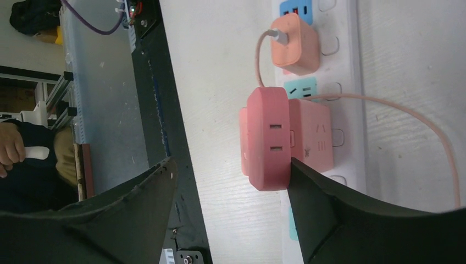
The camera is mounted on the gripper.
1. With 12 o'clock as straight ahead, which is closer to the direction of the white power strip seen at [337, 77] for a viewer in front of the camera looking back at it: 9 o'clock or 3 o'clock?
9 o'clock
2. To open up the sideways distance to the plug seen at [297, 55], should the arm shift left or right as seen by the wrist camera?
left
